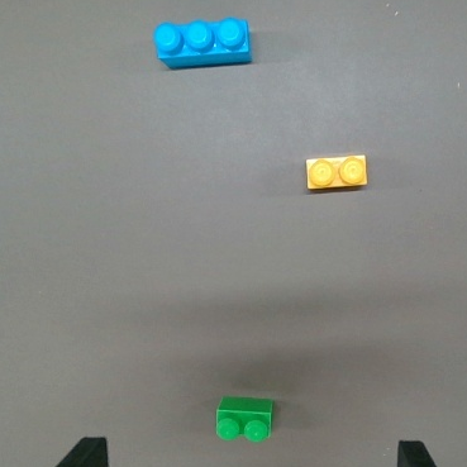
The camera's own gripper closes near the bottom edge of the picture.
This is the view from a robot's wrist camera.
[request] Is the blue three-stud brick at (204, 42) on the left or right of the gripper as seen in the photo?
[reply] Left
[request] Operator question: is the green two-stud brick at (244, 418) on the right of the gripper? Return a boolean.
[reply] False
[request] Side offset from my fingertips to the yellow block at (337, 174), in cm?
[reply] Right: 6.4 cm
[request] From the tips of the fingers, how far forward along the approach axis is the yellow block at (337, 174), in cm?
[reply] 36.8 cm
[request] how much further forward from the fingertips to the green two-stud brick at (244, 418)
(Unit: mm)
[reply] 394 mm
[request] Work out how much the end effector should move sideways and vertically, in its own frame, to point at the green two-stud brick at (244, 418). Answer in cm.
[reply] Left: 3.8 cm and down: 15.1 cm
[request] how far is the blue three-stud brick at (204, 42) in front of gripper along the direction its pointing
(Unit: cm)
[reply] 34.9 cm
